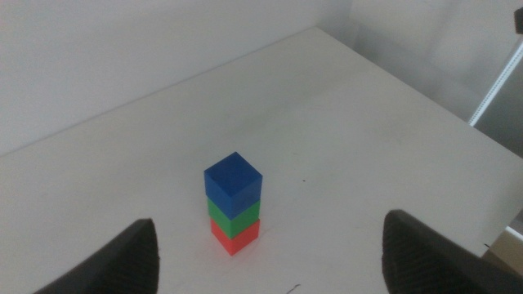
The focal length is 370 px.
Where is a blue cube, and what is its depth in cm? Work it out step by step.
Position in the image: (233, 179)
Edge pixels: (218, 163), (249, 206)
Span in pixels = sqrt((249 - 218)^2 + (206 - 163)^2) = 53 px
True span: about 6.8 cm
Distance = focal length * true span / span in pixels = 370 * 6.8 / 53 = 47.5 cm
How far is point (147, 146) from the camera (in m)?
0.683
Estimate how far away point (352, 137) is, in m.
0.720
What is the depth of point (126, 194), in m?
0.609
